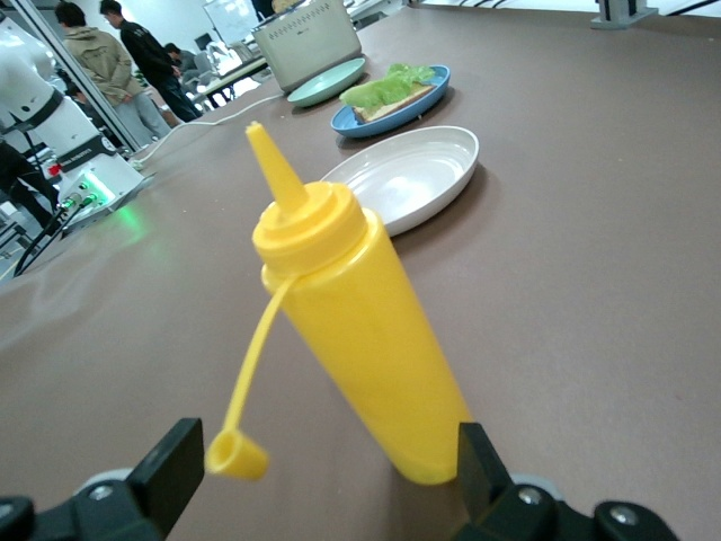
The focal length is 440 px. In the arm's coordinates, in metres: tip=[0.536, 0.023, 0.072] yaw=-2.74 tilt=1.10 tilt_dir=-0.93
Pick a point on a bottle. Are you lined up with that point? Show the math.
Bottle: at (361, 337)
Where the gripper would land if lowered vertically: (408, 515)
Error right in the image ≈ 0.025 m (measured in the arm's xy plane; from this camera angle, the point appears left of the landing spot)
Error up in the image ≈ 0.010 m
Image right, in the arm's axes = (cos(yaw), sin(yaw)) = (cos(-2.74), sin(-2.74)) = (-0.920, -0.391)
Image up, in the arm's axes = (-sin(yaw), cos(yaw)) = (0.391, -0.920)
Move = error right * image right + error up * image up = 0.025 * (-0.920, -0.391) + 0.010 * (0.391, -0.920) = (-0.019, -0.019) m
Target = tip + move = (0.536, 0.023) + (-0.019, -0.019) = (0.517, 0.004) m
Length of the move = sqrt((-0.019)^2 + (-0.019)^2) = 0.027 m
Lined up (within 0.02 m)? 0.027 >= 0.02, so no
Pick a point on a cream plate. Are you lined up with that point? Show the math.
Cream plate: at (400, 178)
Where the gripper would land if lowered vertically: (408, 515)
Error right in the image ≈ 0.027 m
Error up in the image ≈ 0.346 m
Image right, in the arm's axes = (cos(yaw), sin(yaw)) = (cos(-2.74), sin(-2.74)) = (-0.920, -0.391)
Image up, in the arm's axes = (-sin(yaw), cos(yaw)) = (0.391, -0.920)
Move = error right * image right + error up * image up = 0.027 * (-0.920, -0.391) + 0.346 * (0.391, -0.920) = (0.110, -0.329) m
Target = tip + move = (0.536, 0.023) + (0.110, -0.329) = (0.646, -0.306) m
Length of the move = sqrt(0.110^2 + (-0.329)^2) = 0.347 m
Lined up (within 0.02 m)? 0.347 >= 0.02, so no
